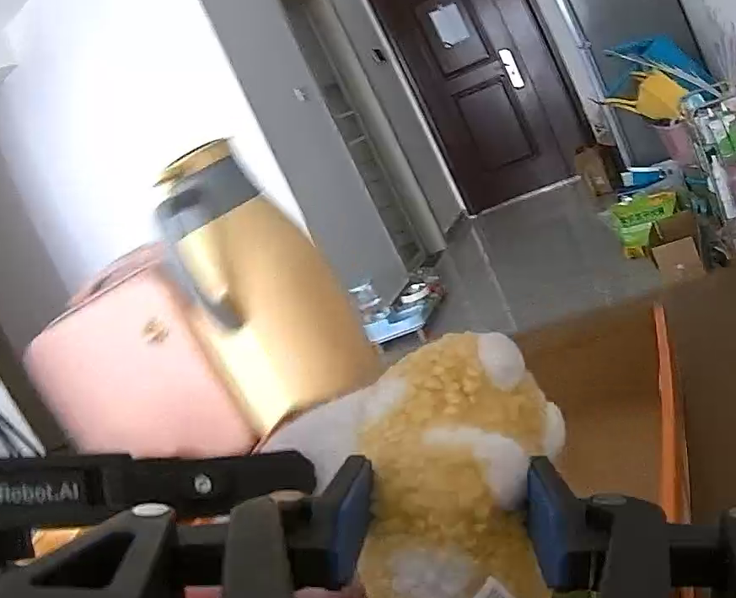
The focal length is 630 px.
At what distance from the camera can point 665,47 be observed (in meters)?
2.173

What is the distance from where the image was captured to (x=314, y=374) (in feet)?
1.810

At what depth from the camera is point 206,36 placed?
2729 millimetres

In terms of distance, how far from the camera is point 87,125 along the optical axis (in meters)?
3.159

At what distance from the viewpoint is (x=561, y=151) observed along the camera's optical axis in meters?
4.497

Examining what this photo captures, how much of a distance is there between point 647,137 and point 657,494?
9.055 feet

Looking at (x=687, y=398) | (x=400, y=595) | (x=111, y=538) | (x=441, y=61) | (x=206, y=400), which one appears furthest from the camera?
(x=441, y=61)

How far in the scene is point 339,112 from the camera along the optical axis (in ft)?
12.422

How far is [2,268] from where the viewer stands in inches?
152.77

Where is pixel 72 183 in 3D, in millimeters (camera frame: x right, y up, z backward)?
(-1752, 678, -3362)

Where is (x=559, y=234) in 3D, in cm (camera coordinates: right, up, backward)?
(111.2, 38.0, -354.4)

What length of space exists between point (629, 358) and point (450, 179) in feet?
15.133

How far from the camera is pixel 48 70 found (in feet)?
10.225

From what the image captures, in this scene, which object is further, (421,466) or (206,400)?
(206,400)

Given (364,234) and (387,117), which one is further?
(387,117)

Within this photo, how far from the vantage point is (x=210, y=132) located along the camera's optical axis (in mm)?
2924

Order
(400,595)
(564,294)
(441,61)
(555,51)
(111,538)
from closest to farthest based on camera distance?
(111,538) < (400,595) < (564,294) < (555,51) < (441,61)

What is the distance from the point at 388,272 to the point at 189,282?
3.123 meters

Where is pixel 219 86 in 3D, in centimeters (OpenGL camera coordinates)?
(-72.2, 100.3, -281.5)

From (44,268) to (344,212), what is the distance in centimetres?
204.8

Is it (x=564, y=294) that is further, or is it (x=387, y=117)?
(x=387, y=117)

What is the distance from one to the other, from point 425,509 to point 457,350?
0.145 feet

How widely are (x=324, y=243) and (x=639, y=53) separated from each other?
5.640 feet
